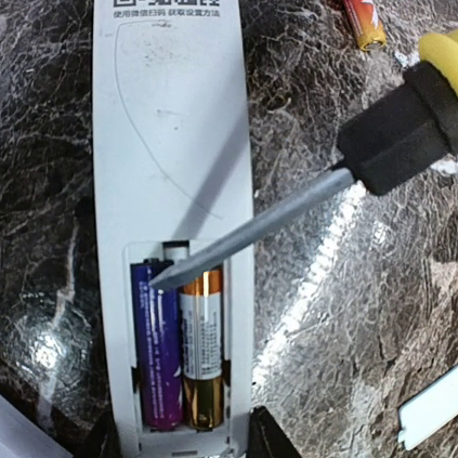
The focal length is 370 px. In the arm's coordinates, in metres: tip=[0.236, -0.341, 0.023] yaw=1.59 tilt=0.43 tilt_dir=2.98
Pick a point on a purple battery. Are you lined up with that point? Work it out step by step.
Purple battery: pixel (160, 348)
Spot straight below the gripper: (185, 426)
Offset right in the picture ≈ -0.006 m
Offset up in the picture ≈ 0.026 m
Picture right, in the arm's axes = (cos(yaw), sin(yaw)) = (cos(1.59), sin(1.59)) = (-0.019, 1.000)
Picture up, in the arm's axes = (-sin(yaw), cos(yaw)) = (-1.000, -0.019)
Move = offset right × picture right + offset up × picture up = -0.006 × (-0.019, 1.000) + 0.026 × (-1.000, -0.019) = (-0.026, -0.006) m
New position = tip + move = (0.236, -0.341) + (-0.026, -0.006) = (0.210, -0.347) m
Length of the move = √((-0.026)² + (-0.006)²) = 0.027 m
Lined up (within 0.02 m)? 0.027 ≥ 0.02, so no
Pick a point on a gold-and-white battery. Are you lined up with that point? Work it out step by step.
Gold-and-white battery: pixel (203, 348)
Spot straight below the gripper: (185, 426)
Offset right in the picture ≈ 0.003 m
Offset up in the picture ≈ 0.026 m
Picture right, in the arm's axes = (cos(yaw), sin(yaw)) = (cos(1.59), sin(1.59)) = (-0.019, 1.000)
Picture up, in the arm's axes = (-sin(yaw), cos(yaw)) = (-1.000, -0.019)
Move = offset right × picture right + offset up × picture up = 0.003 × (-0.019, 1.000) + 0.026 × (-1.000, -0.019) = (-0.026, 0.003) m
New position = tip + move = (0.236, -0.341) + (-0.026, 0.003) = (0.210, -0.338) m
Length of the move = √((-0.026)² + 0.003²) = 0.026 m
Lined up (within 0.02 m)? 0.026 ≥ 0.02, so no
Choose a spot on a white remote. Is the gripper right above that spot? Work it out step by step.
White remote: pixel (170, 131)
Spot straight below the gripper: (185, 426)
Offset right in the picture ≈ -0.004 m
Offset up in the picture ≈ 0.075 m
Picture right, in the arm's axes = (cos(yaw), sin(yaw)) = (cos(1.59), sin(1.59)) = (-0.019, 1.000)
Picture up, in the arm's axes = (-sin(yaw), cos(yaw)) = (-1.000, -0.019)
Move = offset right × picture right + offset up × picture up = -0.004 × (-0.019, 1.000) + 0.075 × (-1.000, -0.019) = (-0.075, -0.005) m
New position = tip + move = (0.236, -0.341) + (-0.075, -0.005) = (0.161, -0.346) m
Length of the move = √((-0.075)² + (-0.005)²) = 0.075 m
Lined up (within 0.02 m)? 0.075 ≥ 0.02, so no
